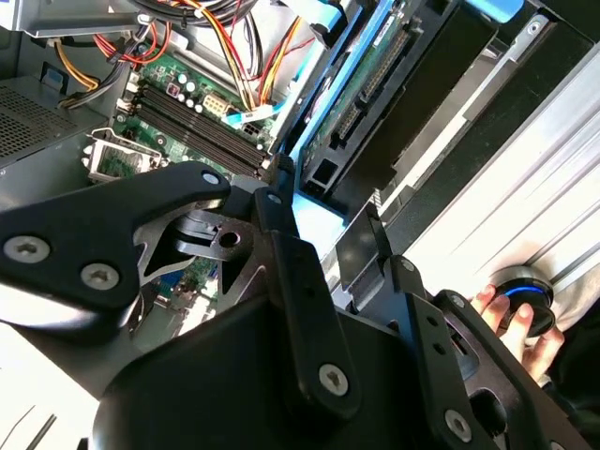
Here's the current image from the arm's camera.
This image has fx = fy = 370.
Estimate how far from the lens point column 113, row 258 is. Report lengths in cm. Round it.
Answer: Around 7 cm.
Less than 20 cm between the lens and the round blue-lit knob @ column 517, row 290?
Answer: no
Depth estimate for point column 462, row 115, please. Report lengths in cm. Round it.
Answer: Close to 18 cm.
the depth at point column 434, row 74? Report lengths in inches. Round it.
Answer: Close to 5 in.
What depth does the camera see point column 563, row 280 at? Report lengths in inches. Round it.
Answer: Point column 563, row 280 sits about 16 in away.
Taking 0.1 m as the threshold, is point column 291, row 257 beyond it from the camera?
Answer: no
